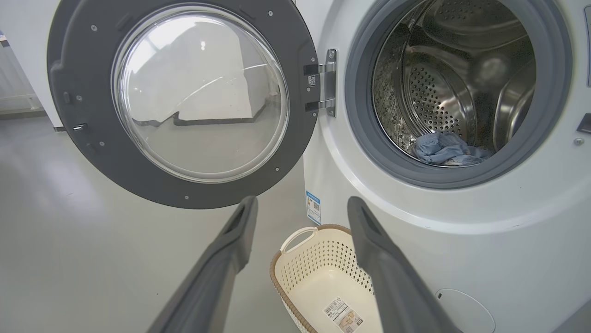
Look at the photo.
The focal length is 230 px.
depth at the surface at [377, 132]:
483 millimeters
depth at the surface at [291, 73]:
415 millimeters
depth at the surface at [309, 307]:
499 millimeters
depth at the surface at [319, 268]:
574 millimeters
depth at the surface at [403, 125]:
654 millimeters
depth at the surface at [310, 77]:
436 millimeters
